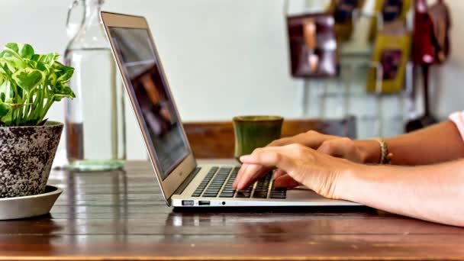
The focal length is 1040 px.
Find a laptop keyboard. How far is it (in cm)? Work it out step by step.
Position in the image: (226, 190)
Edge pixels: (200, 183), (286, 191)
Size in pixels = sqrt((286 - 200)^2 + (191 - 183)^2) = 86 px
Actual size: about 10.7 cm
Distance = focal length * actual size / size in pixels = 1040 * 10.7 / 86 = 129.4 cm
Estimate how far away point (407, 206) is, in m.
1.134
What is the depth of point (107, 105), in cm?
159.1
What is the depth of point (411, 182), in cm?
114.2
